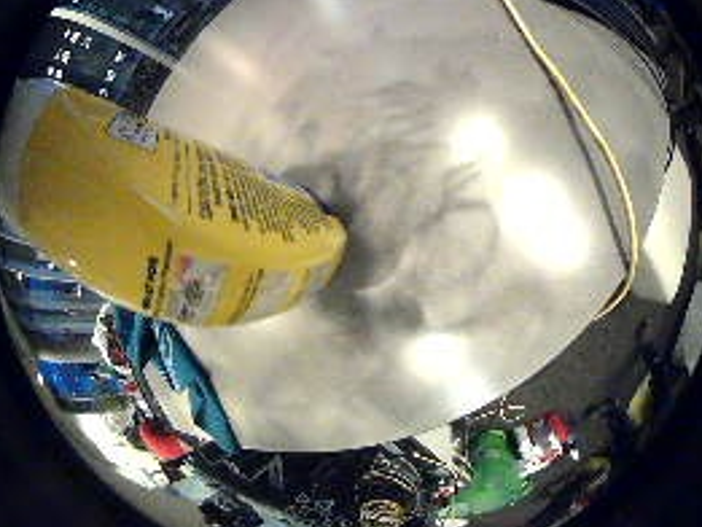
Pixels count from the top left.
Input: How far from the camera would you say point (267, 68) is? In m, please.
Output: That's 0.150 meters.
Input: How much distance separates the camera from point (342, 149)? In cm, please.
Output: Its depth is about 12.6 centimeters.
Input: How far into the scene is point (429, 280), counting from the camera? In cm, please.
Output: That's 11.4 centimeters.
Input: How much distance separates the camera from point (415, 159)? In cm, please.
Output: About 10.9 centimeters.
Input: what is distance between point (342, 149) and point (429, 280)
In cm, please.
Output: It's about 10.4 centimeters.
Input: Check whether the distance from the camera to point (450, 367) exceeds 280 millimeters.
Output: no
